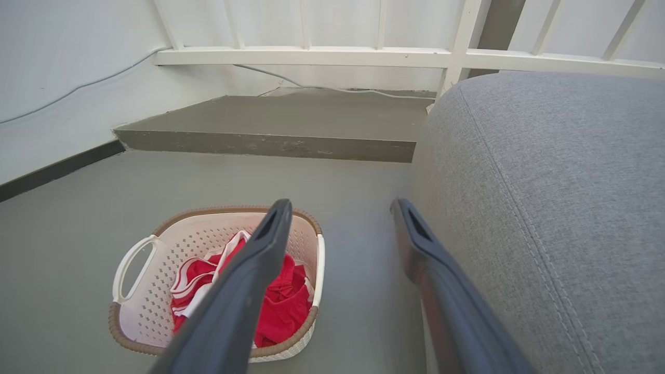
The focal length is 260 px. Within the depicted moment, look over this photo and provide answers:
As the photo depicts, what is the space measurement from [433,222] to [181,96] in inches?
35.77

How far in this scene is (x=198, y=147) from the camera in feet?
2.625

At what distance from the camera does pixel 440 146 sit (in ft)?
1.165

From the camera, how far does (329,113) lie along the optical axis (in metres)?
0.821

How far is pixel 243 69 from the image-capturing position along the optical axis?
36.73 inches

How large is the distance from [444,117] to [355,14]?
658 mm

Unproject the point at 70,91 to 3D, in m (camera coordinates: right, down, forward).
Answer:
(-0.724, -0.261, 0.665)

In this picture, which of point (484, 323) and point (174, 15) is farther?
point (174, 15)

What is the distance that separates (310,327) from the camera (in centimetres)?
31.5

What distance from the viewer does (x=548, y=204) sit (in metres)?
0.201

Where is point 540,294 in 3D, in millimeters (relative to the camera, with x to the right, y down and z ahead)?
(142, 74, 169)

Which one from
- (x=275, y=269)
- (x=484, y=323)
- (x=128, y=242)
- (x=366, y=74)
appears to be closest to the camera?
(x=484, y=323)

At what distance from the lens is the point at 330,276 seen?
19.77 inches

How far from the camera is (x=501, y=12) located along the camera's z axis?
74.4 centimetres

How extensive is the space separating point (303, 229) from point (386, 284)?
7.74 inches

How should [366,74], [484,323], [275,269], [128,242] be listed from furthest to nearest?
1. [366,74]
2. [128,242]
3. [275,269]
4. [484,323]

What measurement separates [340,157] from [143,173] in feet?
1.945

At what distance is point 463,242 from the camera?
0.249 metres

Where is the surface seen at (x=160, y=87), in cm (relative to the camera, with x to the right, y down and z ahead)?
(-55.2, -31.6, 80.4)

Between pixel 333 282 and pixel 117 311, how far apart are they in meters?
0.335

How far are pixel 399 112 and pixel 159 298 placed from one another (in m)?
0.764

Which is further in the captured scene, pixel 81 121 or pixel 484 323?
pixel 81 121
